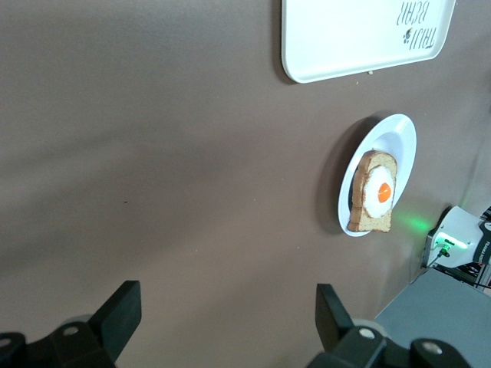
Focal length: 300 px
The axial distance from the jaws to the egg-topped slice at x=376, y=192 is 331 millimetres.
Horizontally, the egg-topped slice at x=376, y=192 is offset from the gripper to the right.
